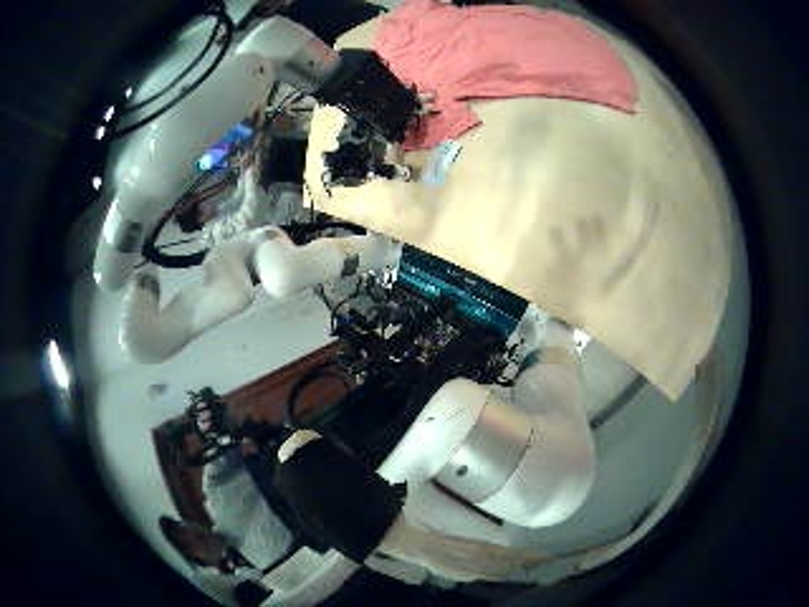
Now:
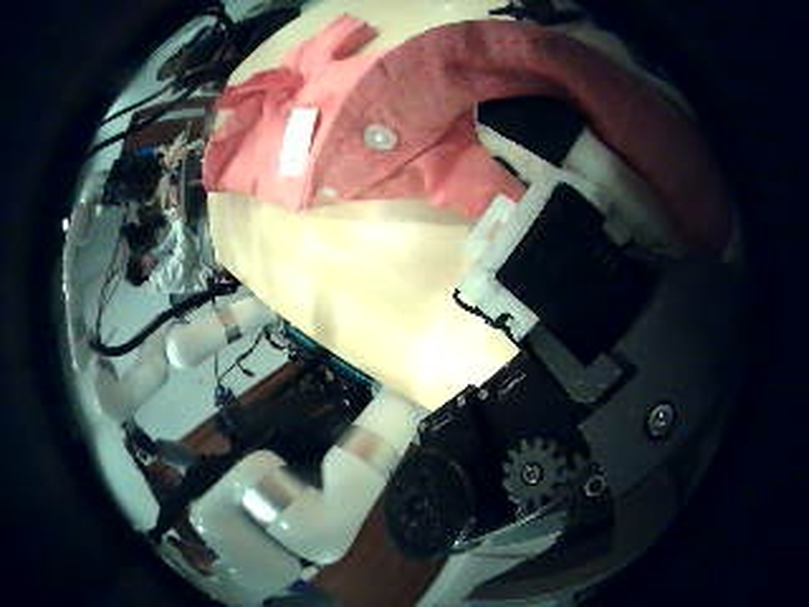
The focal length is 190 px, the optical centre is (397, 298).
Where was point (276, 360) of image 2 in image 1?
[328, 333]
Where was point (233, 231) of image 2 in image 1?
hidden
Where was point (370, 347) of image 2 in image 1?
[550, 267]
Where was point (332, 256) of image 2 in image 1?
[527, 176]
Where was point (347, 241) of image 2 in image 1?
[547, 166]
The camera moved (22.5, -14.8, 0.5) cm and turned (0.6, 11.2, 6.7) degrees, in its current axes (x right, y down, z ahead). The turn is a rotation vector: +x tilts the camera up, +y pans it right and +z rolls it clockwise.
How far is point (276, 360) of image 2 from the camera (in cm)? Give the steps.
Match in image 1: (328, 333)
Lens distortion: too large to triangulate
Estimated depth ≈ 166.0 cm
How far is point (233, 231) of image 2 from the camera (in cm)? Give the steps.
Match in image 1: hidden, so can't triangulate
Estimated depth ≈ 40.4 cm
